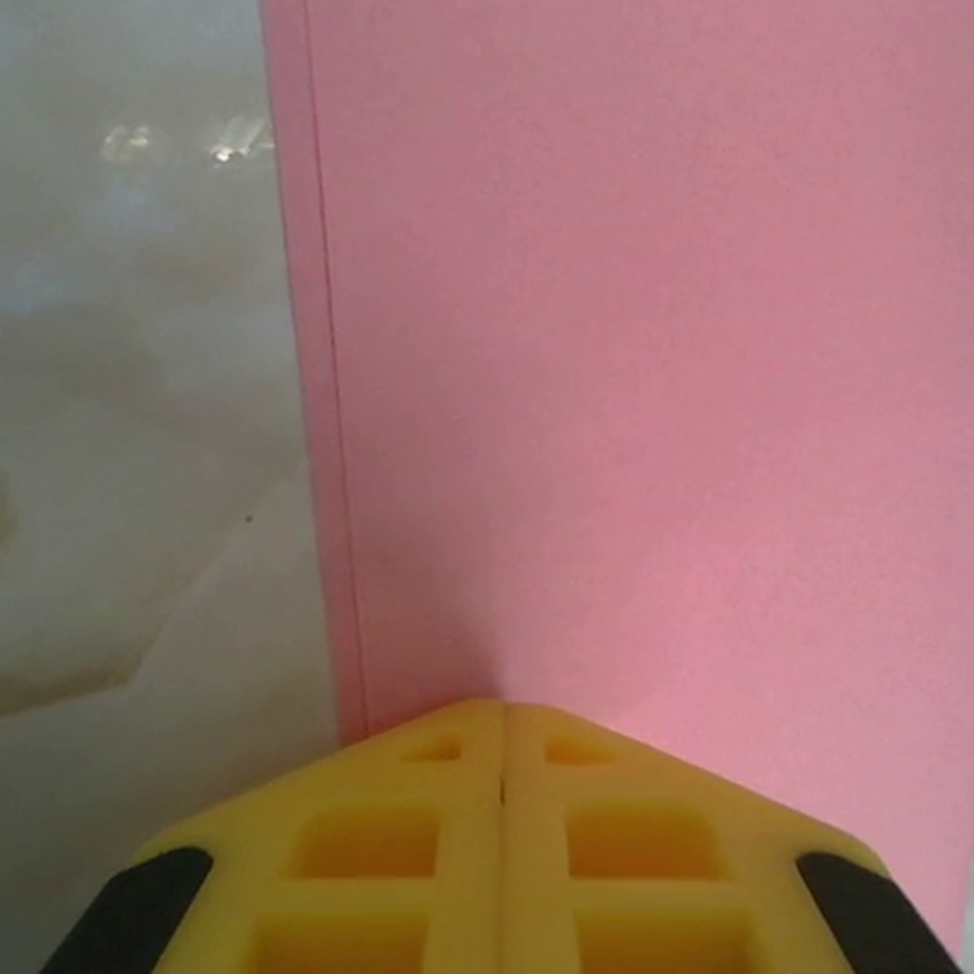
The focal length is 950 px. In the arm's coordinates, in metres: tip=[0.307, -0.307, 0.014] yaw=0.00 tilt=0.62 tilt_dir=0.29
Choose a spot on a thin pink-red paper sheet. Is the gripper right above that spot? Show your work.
Thin pink-red paper sheet: pixel (669, 114)
Where the gripper would land: (500, 746)
Error right in the image ≈ 0.018 m
Error up in the image ≈ 0.060 m
Image right, in the arm's axes = (cos(yaw), sin(yaw)) = (cos(0.00), sin(0.00)) = (1.000, 0.000)
Image up, in the arm's axes = (-sin(yaw), cos(yaw)) = (0.000, 1.000)
Move = error right × image right + error up × image up = 0.018 × (1.000, 0.000) + 0.060 × (0.000, 1.000) = (0.018, 0.060) m
Target = tip + move = (0.307, -0.307) + (0.018, 0.060) = (0.325, -0.247) m
Length of the move = √(0.018² + 0.060²) = 0.063 m
Lined up (within 0.02 m)? 0.063 ≥ 0.02, so no
